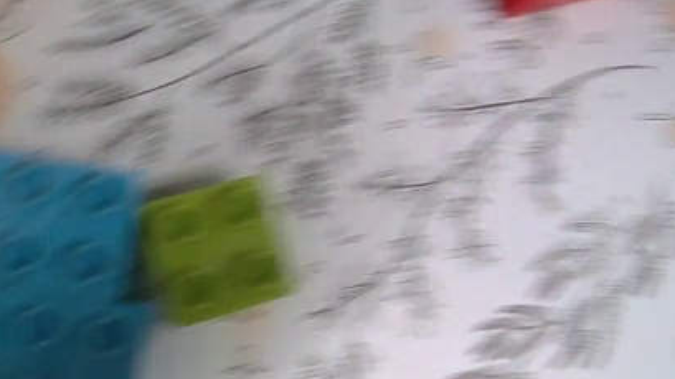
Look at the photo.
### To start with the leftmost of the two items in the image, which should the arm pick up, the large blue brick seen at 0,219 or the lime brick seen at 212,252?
the large blue brick

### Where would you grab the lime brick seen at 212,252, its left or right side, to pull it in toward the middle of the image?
right

